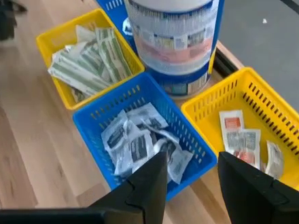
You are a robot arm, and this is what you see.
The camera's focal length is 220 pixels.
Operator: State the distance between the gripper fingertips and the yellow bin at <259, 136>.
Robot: Around 216 mm to the yellow bin at <259, 136>.
